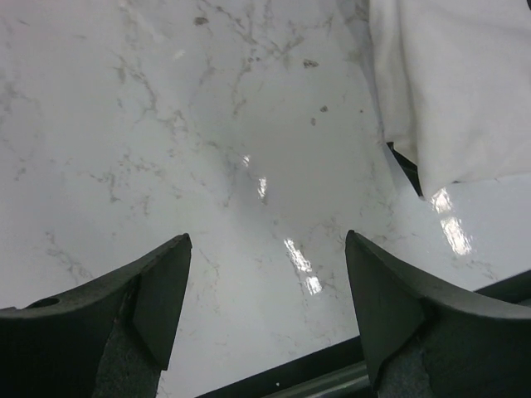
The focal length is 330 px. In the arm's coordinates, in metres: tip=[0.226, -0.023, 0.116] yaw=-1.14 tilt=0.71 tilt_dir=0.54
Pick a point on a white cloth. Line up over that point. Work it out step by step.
White cloth: at (452, 58)
Spot straight below the gripper: (281, 199)
Offset right in the picture ≈ 0.108 m
Offset up in the picture ≈ 0.096 m
Picture right, in the arm's axes = (cos(yaw), sin(yaw)) = (cos(-1.14), sin(-1.14)) = (0.418, -0.909)
Picture up, in the arm's axes = (-sin(yaw), cos(yaw)) = (0.909, 0.418)
Move = offset right × picture right + offset up × picture up = 0.108 × (0.418, -0.909) + 0.096 × (0.909, 0.418) = (0.132, -0.058) m
New position = tip + move = (0.226, -0.023) + (0.132, -0.058) = (0.358, -0.081) m
Distance to move = √(0.132² + (-0.058)²) = 0.144 m
Lined up to begin with (within 0.02 m)? 0.144 ≥ 0.02, so no
